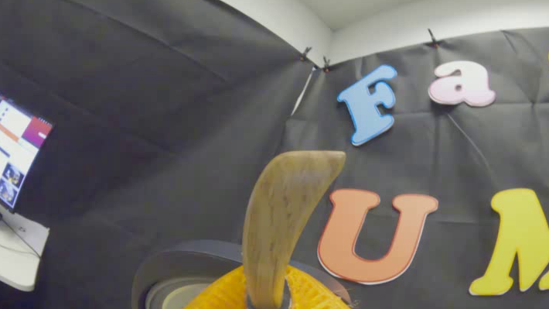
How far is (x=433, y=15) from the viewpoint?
1.166m

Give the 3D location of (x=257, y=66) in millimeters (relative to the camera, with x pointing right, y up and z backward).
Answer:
(-92, 560, -1355)

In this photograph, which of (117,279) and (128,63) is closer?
(117,279)

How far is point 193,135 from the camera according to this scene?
3.561 feet

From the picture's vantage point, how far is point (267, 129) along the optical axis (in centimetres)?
120.1

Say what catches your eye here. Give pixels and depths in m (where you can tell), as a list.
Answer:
- spoon handle (281, 223): 0.092 m
- cooker lid (172, 292)

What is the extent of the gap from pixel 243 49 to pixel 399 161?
1.044m

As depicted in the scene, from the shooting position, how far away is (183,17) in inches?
45.05

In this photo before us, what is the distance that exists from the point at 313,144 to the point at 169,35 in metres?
0.996

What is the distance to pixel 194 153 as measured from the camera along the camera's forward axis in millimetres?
1047

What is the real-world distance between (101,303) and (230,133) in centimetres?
104.7

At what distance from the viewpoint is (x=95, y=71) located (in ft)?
3.066

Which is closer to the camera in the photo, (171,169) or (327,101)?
(171,169)

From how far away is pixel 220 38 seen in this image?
4.073ft

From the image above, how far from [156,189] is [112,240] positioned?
12.05 inches

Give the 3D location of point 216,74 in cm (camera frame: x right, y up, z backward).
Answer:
(-28.5, 46.2, -121.2)

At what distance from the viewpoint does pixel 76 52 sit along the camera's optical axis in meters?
0.826

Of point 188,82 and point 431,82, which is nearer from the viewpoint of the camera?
point 431,82
